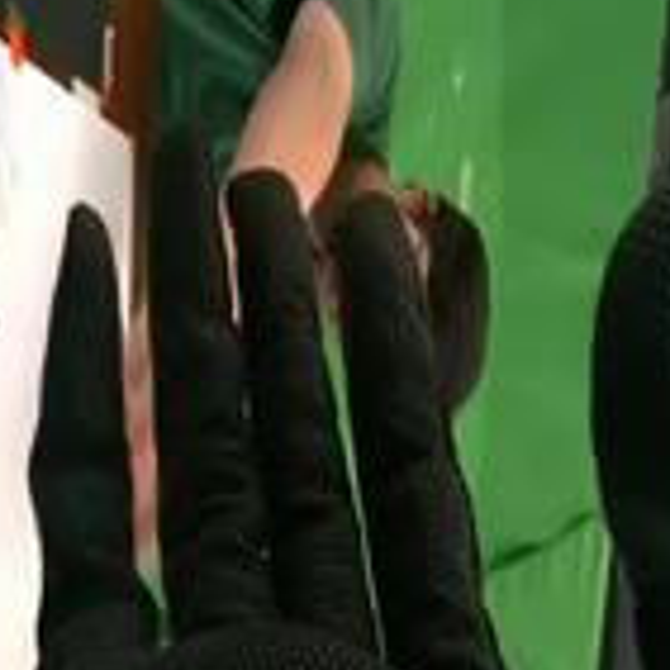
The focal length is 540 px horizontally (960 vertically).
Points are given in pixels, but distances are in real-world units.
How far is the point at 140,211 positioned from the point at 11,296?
0.209 meters

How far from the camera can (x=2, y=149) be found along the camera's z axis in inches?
10.50

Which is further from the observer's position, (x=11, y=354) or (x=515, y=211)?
(x=515, y=211)

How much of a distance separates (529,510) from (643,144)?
0.591 metres

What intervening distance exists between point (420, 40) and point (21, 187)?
1.243 meters

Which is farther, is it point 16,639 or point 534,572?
point 534,572

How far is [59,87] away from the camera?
32.4 centimetres

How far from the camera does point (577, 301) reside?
1437 millimetres

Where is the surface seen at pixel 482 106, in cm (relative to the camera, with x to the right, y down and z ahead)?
(36.9, -32.5, 142.4)

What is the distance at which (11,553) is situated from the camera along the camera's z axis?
0.292 metres

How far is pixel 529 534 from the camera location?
1.413 m

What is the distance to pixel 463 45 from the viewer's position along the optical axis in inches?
55.60

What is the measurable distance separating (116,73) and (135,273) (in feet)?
0.355

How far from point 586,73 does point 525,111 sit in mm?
156

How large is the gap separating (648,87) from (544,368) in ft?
1.519

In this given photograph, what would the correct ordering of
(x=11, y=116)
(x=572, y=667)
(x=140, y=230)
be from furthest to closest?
(x=572, y=667) → (x=140, y=230) → (x=11, y=116)

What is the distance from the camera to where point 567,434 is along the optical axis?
1.428 meters

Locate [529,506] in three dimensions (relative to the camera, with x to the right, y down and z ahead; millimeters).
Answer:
(493, 248, 1418)

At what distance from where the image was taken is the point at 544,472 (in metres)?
1.423

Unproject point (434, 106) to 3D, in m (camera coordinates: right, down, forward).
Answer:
(0.249, -0.326, 1.419)

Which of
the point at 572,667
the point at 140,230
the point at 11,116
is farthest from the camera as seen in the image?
the point at 572,667

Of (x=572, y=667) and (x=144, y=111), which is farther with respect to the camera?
(x=572, y=667)

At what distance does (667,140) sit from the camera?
8.514 ft
